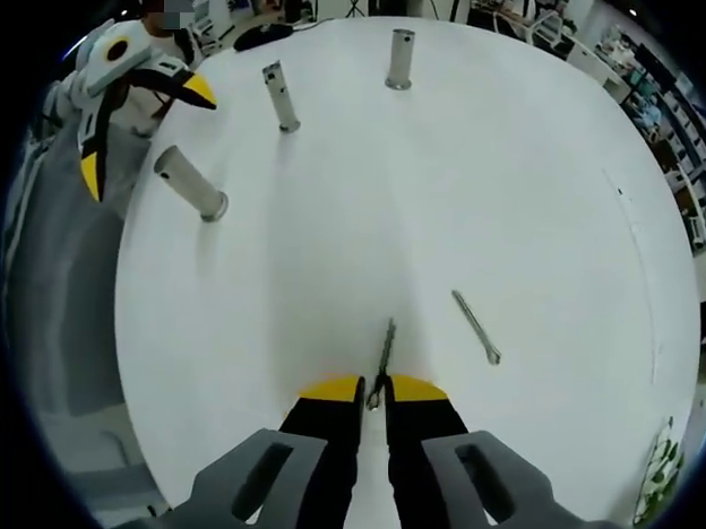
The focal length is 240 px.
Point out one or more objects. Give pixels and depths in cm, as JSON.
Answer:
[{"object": "loose cotter pin", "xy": [385, 354], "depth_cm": 12.3}]

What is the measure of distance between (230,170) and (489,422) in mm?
261

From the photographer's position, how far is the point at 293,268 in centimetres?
14.1

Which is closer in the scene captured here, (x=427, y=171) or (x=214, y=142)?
(x=427, y=171)

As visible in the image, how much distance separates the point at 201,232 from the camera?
15.3cm

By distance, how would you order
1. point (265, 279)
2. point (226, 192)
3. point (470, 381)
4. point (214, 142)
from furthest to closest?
1. point (214, 142)
2. point (226, 192)
3. point (265, 279)
4. point (470, 381)

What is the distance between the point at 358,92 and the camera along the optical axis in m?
0.188

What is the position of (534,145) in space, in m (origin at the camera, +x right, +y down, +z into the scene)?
(0.175, -0.120, 0.163)

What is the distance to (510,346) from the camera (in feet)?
0.388

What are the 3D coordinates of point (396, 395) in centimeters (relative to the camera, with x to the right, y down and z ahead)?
(1.7, 5.4, 8.8)

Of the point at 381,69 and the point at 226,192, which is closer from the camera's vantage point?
the point at 226,192

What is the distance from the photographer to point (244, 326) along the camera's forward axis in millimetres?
132

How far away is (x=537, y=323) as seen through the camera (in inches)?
4.73

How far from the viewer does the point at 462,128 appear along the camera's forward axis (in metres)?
0.168

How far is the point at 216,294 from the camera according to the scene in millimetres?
139

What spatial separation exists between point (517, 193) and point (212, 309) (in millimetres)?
235

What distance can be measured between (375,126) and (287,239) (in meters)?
0.115

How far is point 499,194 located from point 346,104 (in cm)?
15.1
